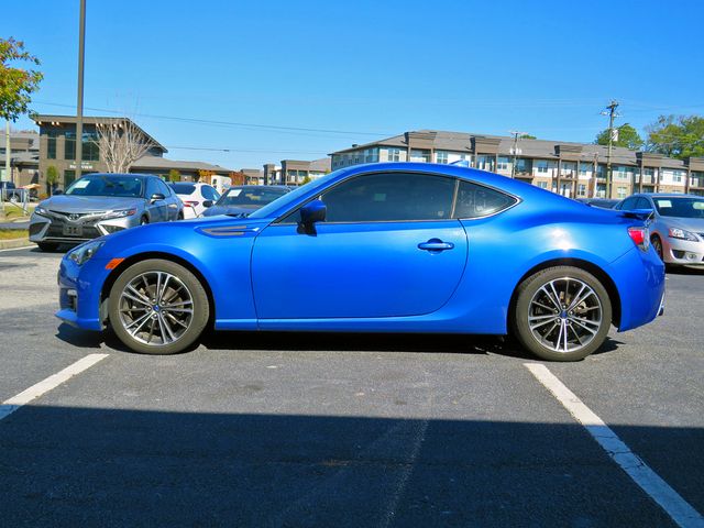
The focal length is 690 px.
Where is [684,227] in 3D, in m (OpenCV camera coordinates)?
(6.02, -0.67, 12.44)

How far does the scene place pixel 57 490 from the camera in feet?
8.94

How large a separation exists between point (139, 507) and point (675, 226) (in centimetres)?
1209

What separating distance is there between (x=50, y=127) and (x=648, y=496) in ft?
249

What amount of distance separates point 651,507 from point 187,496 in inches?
70.9

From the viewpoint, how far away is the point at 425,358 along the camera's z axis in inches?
201

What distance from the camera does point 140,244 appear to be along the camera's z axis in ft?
16.2

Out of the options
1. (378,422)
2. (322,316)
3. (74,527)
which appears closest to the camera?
(74,527)

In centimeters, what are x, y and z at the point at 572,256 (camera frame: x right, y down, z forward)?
(158, -5, 492)

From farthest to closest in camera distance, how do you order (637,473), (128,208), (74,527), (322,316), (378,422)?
(128,208), (322,316), (378,422), (637,473), (74,527)

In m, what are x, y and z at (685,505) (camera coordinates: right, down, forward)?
(1.30, 0.94, 2.68)

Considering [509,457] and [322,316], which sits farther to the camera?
[322,316]

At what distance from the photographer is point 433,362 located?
4.96 m

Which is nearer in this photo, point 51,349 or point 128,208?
point 51,349

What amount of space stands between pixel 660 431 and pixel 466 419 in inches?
39.2

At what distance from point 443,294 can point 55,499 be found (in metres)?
2.93

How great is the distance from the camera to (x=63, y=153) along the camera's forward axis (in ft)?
232

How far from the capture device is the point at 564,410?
153 inches

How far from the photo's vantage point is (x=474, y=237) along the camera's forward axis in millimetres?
4891

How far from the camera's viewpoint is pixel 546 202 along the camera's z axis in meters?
5.08

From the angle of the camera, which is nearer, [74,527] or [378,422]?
[74,527]

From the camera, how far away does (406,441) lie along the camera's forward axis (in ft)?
10.9

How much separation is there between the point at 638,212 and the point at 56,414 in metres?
4.33
